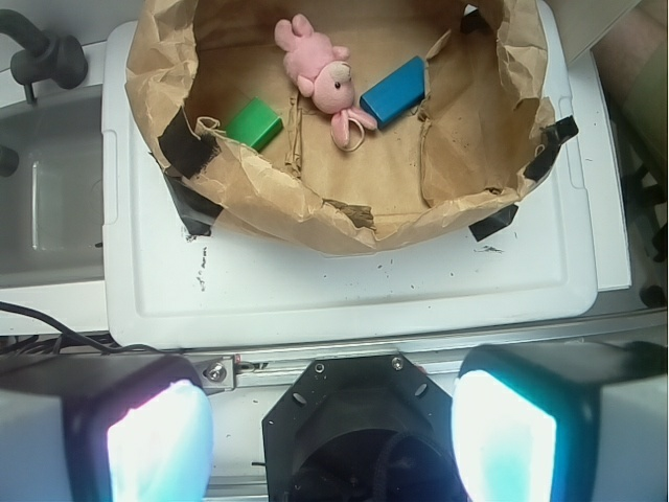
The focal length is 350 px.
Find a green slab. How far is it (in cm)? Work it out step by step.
Position in the image: (254, 122)
Edges: (239, 112), (269, 142)
Size in pixels = sqrt((269 - 239)^2 + (142 - 112)^2) = 42 px
Actual size: about 3.4 cm
Distance from the camera = focal length * actual size / size in pixels = 350 * 3.4 / 42 = 28.3 cm
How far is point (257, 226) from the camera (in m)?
0.185
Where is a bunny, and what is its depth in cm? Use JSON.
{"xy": [318, 75], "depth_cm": 25.8}
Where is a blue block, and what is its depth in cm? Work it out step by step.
Position in the image: (395, 90)
Edges: (387, 76), (410, 108)
Size in pixels = sqrt((410 - 387)^2 + (108 - 76)^2) = 39 px
Actual size: about 3.1 cm
Distance from the camera = focal length * actual size / size in pixels = 350 * 3.1 / 39 = 27.8 cm
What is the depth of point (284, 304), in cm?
27.7
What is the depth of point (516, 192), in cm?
15.9
